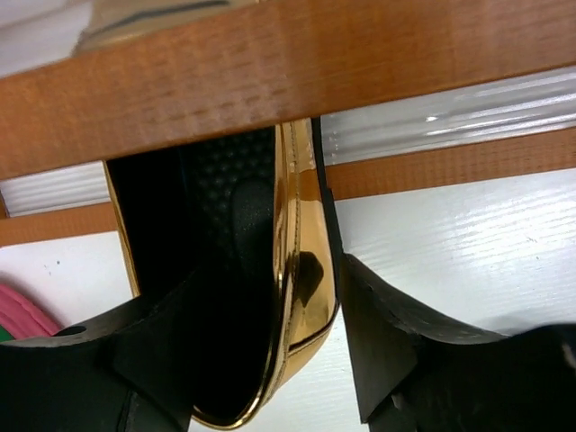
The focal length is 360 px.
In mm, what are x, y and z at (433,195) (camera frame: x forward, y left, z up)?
(213, -86, 14)

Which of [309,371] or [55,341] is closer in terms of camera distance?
[55,341]

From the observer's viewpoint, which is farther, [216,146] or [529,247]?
[529,247]

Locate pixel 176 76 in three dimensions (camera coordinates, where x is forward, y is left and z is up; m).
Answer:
(0.067, 0.021, 0.027)

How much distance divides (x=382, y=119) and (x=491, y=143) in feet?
0.193

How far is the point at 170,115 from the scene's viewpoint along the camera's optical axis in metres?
0.069

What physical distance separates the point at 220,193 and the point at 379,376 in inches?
4.76

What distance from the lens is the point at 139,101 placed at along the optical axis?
0.070 metres

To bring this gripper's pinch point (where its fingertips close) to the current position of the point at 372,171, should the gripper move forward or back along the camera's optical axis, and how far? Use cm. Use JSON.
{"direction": "forward", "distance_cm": 4.8}

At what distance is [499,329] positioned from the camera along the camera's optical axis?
8.87 inches

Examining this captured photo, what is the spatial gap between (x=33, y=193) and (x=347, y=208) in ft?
0.770

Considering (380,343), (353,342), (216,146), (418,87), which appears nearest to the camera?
(418,87)

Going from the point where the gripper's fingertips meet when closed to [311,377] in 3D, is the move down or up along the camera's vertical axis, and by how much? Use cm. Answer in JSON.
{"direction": "down", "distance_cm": 9.9}

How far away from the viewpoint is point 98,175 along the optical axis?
25.2cm

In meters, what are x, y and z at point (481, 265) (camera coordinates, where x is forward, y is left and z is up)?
(0.218, -0.118, -0.029)

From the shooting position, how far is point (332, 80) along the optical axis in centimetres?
6.2

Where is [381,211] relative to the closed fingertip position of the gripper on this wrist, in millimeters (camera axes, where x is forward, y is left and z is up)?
(73, -62, 23)

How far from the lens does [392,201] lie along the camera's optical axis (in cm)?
21.9

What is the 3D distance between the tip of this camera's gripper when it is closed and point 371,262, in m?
0.101

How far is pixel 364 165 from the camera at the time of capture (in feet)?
0.648

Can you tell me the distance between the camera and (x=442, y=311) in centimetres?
23.0

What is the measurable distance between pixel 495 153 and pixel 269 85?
0.162 m

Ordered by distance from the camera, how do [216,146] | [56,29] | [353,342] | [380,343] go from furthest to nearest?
[56,29] > [216,146] > [353,342] > [380,343]

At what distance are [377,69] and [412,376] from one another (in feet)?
0.177

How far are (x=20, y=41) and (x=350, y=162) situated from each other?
236mm

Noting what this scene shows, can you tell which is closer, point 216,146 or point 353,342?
point 353,342

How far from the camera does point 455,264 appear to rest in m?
0.221
